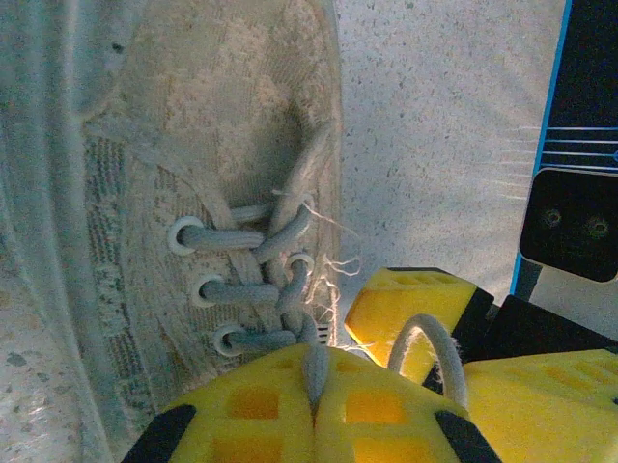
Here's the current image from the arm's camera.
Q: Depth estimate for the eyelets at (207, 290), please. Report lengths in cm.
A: ~8.6 cm
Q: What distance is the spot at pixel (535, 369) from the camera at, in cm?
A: ~9.8 cm
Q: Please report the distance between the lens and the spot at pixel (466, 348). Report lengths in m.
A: ~0.170 m
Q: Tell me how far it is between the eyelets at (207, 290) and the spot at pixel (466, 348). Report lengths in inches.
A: ~5.2 in
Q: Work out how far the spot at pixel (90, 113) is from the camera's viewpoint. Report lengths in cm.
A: ~6.4 cm
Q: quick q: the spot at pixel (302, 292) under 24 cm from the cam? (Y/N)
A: Y
